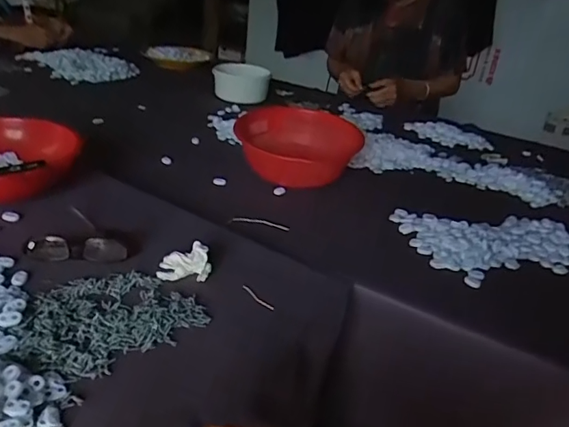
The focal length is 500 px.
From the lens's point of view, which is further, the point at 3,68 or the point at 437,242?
the point at 3,68

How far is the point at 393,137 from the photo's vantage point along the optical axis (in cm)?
116.0

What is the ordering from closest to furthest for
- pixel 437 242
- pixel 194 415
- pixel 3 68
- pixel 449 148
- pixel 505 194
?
pixel 194 415 → pixel 437 242 → pixel 505 194 → pixel 449 148 → pixel 3 68

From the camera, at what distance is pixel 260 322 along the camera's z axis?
22.73 inches

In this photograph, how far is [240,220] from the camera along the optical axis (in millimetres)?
774

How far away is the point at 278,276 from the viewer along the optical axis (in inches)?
25.31

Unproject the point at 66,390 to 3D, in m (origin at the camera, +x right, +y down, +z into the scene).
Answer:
(-0.196, 0.159, 0.445)

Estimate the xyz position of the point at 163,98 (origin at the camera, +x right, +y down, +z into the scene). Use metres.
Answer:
(-0.311, -0.295, 1.275)

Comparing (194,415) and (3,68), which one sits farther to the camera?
(3,68)

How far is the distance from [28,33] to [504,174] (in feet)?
4.834

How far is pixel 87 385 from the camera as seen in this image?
17.80 inches

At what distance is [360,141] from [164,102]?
1.867 feet

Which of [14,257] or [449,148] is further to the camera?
[449,148]

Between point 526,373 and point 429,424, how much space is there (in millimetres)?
150

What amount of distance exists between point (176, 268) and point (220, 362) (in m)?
0.142

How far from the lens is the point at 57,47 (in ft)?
5.367

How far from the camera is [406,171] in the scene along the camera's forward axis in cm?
106.6

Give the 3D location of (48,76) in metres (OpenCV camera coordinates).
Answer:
(-0.667, -0.388, 1.402)

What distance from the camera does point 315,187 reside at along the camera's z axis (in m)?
0.900

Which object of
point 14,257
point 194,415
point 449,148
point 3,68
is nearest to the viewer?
point 194,415

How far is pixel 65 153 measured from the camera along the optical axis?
0.761m

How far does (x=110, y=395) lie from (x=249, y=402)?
0.431 feet

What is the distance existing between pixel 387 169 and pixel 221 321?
0.610 meters
